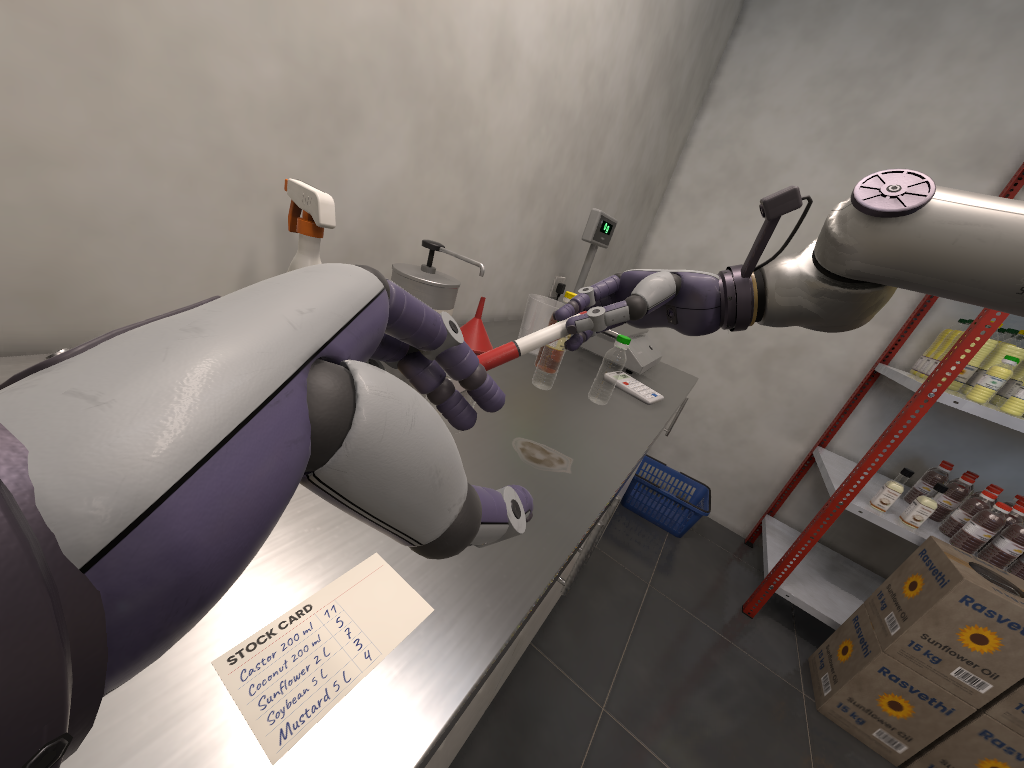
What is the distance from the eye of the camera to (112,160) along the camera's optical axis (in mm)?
427

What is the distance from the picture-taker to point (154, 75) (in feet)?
1.39

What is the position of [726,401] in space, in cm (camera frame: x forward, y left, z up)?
(207.5, -119.9, -9.8)

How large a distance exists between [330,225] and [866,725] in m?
2.12

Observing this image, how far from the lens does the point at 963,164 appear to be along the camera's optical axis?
1475mm

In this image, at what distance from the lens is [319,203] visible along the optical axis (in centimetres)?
47.9

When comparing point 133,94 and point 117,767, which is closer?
point 117,767

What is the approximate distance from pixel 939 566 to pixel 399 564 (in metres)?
1.70

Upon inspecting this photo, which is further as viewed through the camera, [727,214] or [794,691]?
[727,214]

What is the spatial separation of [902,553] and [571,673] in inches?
70.74

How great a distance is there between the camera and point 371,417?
0.08 meters

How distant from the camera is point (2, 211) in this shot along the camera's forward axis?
0.38 metres

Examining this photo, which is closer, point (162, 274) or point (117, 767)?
point (117, 767)

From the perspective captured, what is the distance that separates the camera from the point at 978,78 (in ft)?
4.65

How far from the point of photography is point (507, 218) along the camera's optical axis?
3.448 feet

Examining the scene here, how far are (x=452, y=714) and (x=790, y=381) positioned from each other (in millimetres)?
2221

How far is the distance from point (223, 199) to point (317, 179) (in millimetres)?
144

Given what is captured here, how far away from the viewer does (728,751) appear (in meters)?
1.12

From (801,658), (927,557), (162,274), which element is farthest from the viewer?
(801,658)

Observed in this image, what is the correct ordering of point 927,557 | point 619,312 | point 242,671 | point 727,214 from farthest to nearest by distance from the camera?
point 727,214
point 927,557
point 619,312
point 242,671

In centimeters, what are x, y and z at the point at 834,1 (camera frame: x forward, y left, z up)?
(158.2, -137.5, 163.1)

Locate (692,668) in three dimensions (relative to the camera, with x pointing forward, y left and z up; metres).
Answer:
(1.330, -0.647, -1.020)

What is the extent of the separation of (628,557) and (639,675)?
0.53 metres
